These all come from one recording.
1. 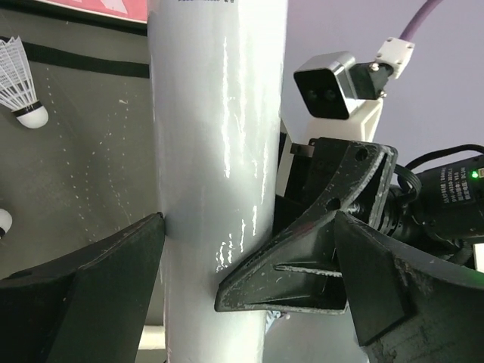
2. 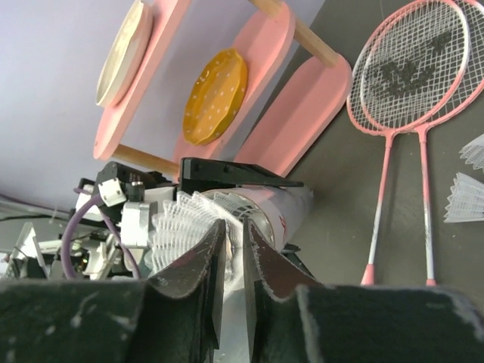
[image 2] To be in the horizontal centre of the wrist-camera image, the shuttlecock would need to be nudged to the left.
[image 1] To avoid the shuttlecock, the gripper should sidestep right.
